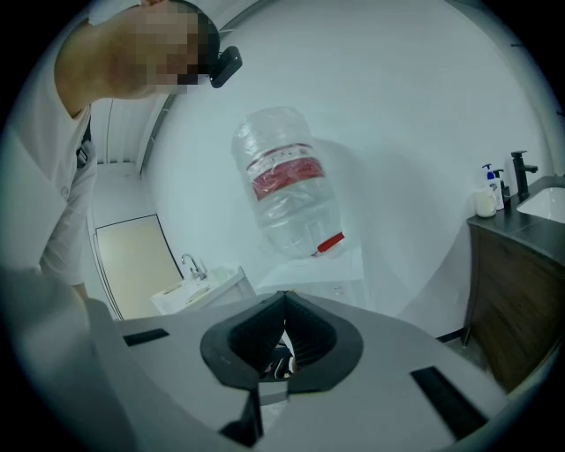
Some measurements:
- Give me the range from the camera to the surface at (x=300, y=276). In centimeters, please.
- 31.0 centimeters
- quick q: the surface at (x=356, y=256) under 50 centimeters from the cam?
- Yes
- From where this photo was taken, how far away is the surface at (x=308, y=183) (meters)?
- 0.306 meters
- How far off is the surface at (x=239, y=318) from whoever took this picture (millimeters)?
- 67 millimeters
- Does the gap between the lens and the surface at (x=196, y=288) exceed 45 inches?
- No
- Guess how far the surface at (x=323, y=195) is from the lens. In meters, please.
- 0.318 meters
